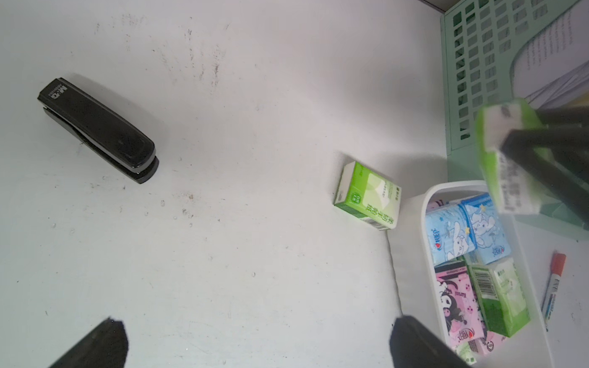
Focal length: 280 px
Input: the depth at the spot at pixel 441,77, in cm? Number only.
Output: 50.6
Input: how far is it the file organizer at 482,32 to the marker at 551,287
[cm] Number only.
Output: 39.5
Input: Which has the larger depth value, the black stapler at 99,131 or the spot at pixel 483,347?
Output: spot at pixel 483,347
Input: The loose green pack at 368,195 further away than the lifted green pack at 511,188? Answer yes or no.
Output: yes
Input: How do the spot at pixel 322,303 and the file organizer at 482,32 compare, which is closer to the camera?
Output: spot at pixel 322,303
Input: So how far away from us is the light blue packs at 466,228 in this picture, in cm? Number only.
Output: 36.2
